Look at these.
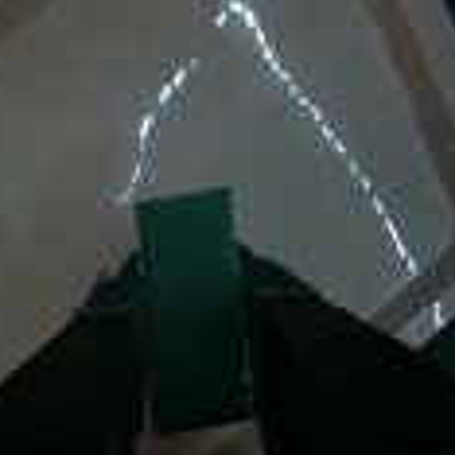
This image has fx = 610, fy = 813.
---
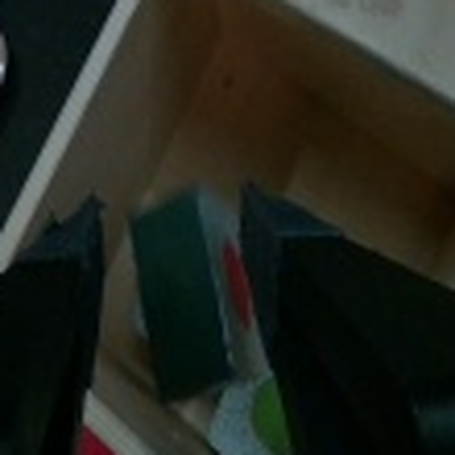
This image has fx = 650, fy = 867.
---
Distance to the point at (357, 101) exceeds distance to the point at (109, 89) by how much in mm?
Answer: 56
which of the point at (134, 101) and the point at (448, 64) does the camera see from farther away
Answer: point at (134, 101)
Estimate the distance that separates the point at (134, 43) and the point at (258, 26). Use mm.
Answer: 68
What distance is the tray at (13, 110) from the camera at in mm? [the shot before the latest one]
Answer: 198
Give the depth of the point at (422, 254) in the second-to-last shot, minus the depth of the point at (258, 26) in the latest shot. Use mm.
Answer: -39
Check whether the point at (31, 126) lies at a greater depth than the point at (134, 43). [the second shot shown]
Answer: Yes
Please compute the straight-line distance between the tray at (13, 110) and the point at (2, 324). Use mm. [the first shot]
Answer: 53
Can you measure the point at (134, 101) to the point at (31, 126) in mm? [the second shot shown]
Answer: 87
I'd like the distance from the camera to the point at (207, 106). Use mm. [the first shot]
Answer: 201
